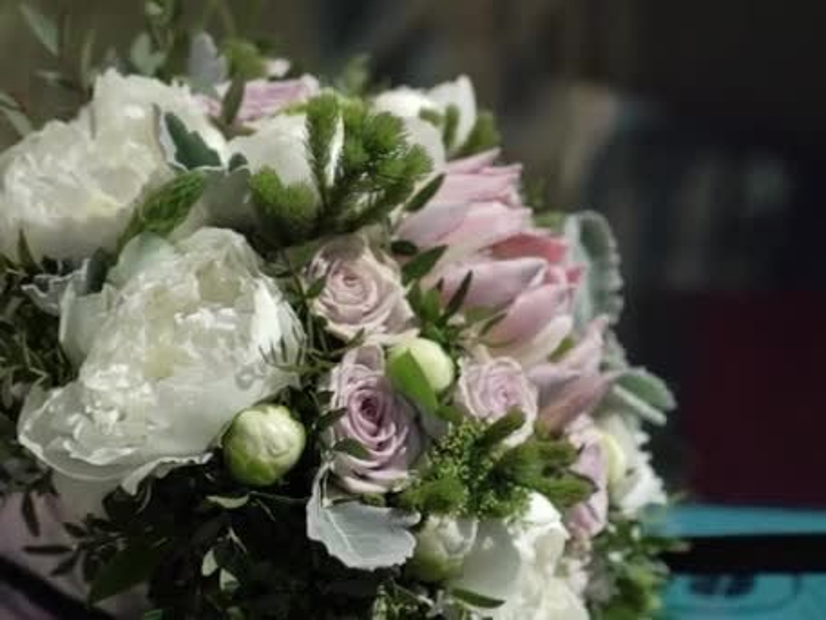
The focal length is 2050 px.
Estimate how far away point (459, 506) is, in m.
0.683
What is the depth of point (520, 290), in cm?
73.1
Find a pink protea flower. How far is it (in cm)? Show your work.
Location: (499, 258)
Endpoints: (446, 167), (555, 348)
Size in pixels = √((555 − 446)² + (348 − 167)²) = 211 px
Real size ≈ 7.6 cm
Distance = focal length × real size ÷ size in pixels = 2050 × 7.6 ÷ 211 = 73.8 cm
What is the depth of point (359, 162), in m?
0.670
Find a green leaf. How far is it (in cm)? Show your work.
Location: (359, 532)
Endpoints: (307, 512), (412, 552)
Size in pixels = √((412 − 307)² + (552 − 512)²) = 112 px
Real size ≈ 3.6 cm
Distance = focal length × real size ÷ size in pixels = 2050 × 3.6 ÷ 112 = 65.9 cm
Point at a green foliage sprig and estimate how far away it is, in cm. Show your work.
Location: (493, 472)
Endpoints: (399, 495), (591, 483)
Size in pixels = √((591 − 399)² + (495 − 483)²) = 192 px
Real size ≈ 6.5 cm
Distance = focal length × real size ÷ size in pixels = 2050 × 6.5 ÷ 192 = 69.4 cm
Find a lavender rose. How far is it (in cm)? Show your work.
Location: (372, 425)
Endpoints: (359, 348), (384, 492)
Size in pixels = √((384 − 359)² + (492 − 348)²) = 146 px
Real size ≈ 4.8 cm
Distance = focal length × real size ÷ size in pixels = 2050 × 4.8 ÷ 146 = 67.4 cm
